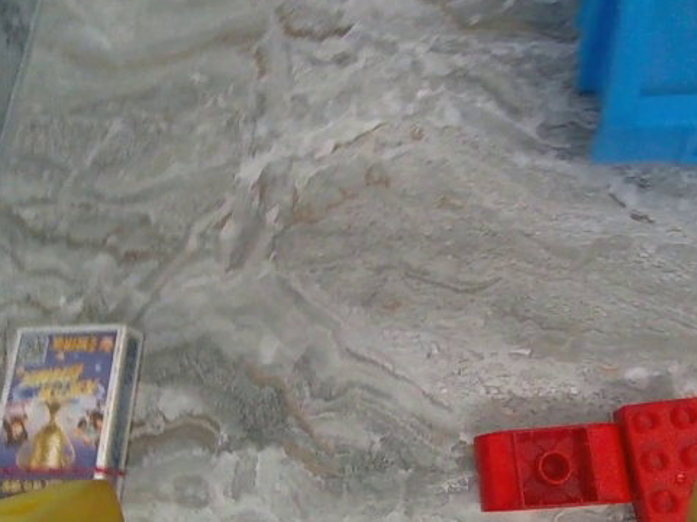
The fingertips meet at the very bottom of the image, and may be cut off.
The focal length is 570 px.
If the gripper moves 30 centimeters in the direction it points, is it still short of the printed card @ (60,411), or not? No.
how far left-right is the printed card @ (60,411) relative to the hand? Maybe 16.2 centimeters left.
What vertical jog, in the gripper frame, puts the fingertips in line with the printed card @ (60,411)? The gripper should go 9.5 centimeters down.
